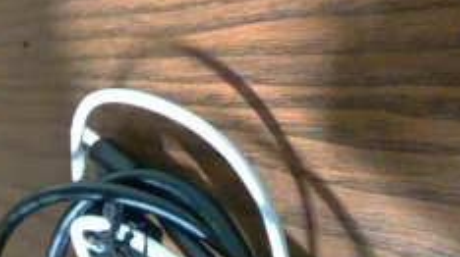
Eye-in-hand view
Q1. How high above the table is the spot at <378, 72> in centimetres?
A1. 0.0 cm

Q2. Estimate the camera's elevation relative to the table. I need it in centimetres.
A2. 9.2 cm

